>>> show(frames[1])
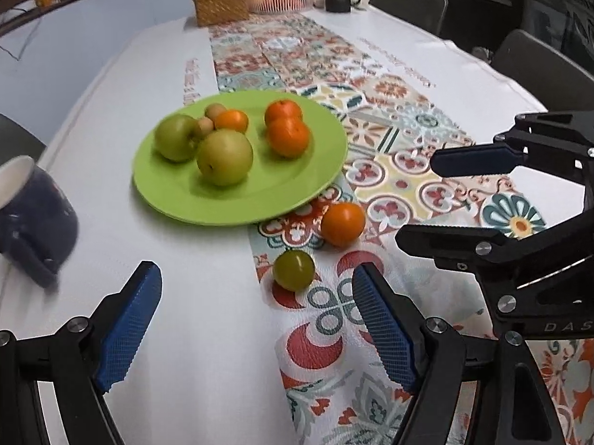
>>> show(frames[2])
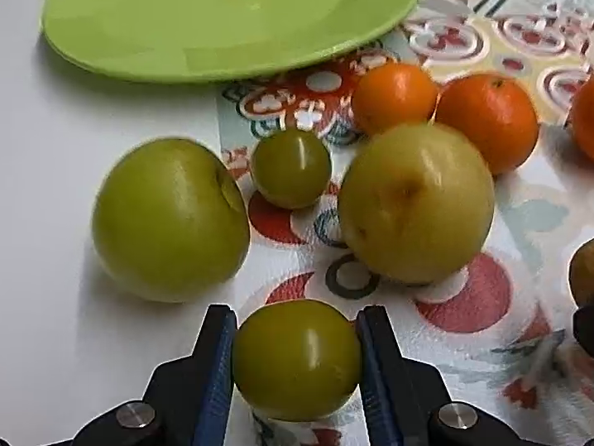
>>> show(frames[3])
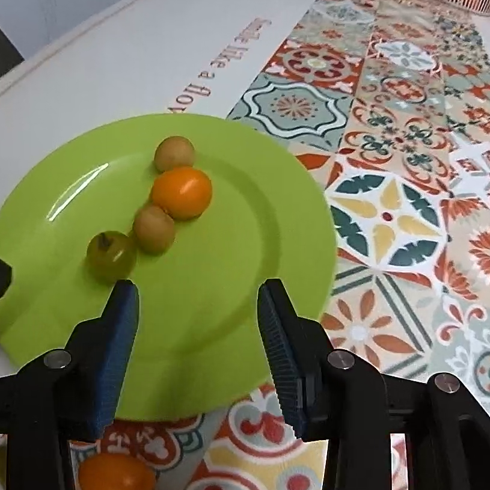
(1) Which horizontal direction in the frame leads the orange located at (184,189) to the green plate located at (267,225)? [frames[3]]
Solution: Right.
